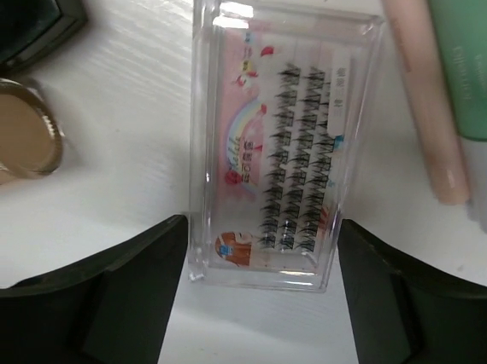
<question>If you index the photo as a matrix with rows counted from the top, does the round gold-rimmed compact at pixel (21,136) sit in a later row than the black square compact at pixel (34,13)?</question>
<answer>Yes.</answer>
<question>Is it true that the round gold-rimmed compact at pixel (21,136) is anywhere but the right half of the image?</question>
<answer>Yes.</answer>
